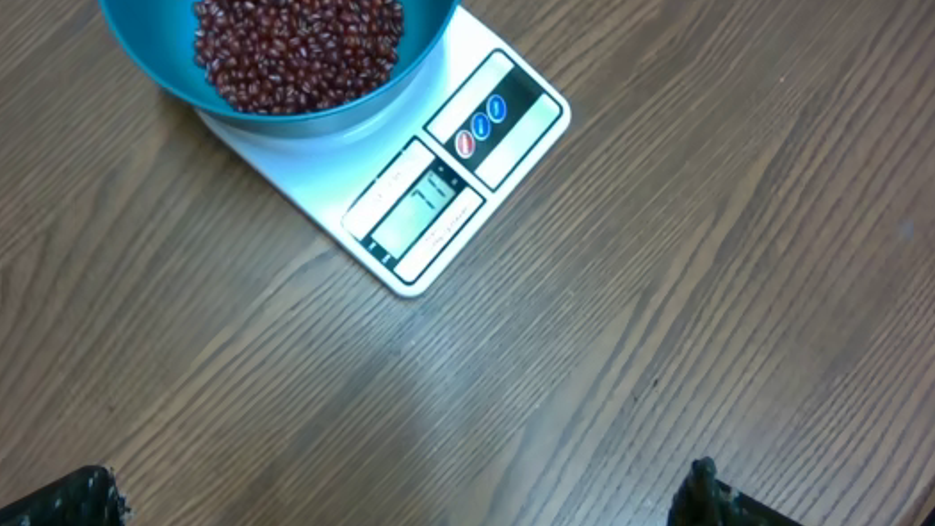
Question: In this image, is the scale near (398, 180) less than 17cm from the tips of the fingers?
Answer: no

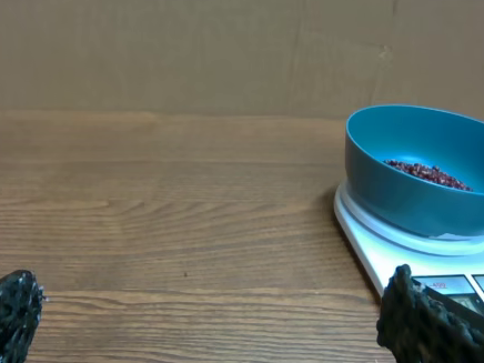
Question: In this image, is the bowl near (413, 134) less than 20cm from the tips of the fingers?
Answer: no

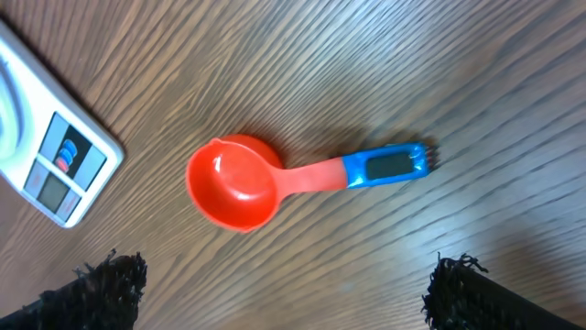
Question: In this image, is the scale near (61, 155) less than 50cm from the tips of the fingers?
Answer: yes

